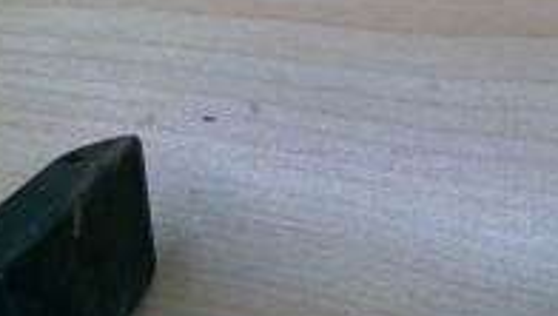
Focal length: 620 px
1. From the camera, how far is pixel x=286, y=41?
approximately 120 mm
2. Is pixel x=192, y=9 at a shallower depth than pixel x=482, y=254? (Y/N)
N
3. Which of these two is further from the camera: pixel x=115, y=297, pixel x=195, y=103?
pixel x=195, y=103
